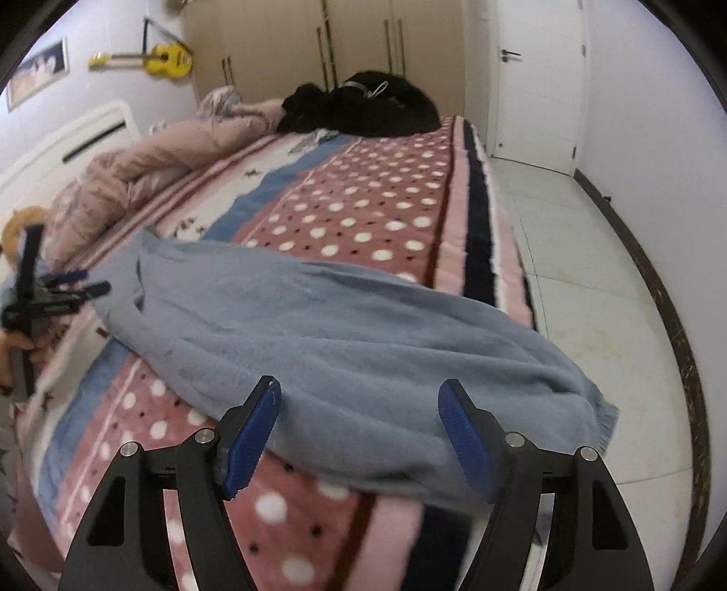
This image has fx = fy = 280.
Input: Is the surface at x=357, y=298 nearer the camera than the surface at x=303, y=338 is?
Output: No
Input: Does the surface at x=586, y=323 lie beyond 200 cm of the camera?
Output: No
Input: Next, the distance between the surface at x=461, y=97 and the surface at x=586, y=323. Measure in centimeters. Roughly is fine.
Output: 147 cm
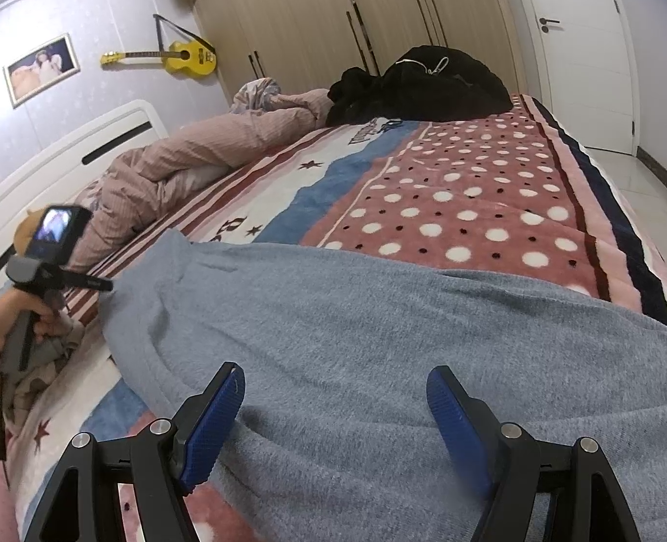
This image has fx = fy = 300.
Input: Is the surface at x=372, y=93 nearer the camera than the surface at x=444, y=402 is?
Output: No
Input: Does the surface at x=156, y=192 lie beyond 40 cm of the camera?
Output: Yes
Input: Next, the distance between the surface at x=156, y=192 and the surface at x=176, y=70. Measure in centimeters. Roughly is fine.
Output: 169 cm
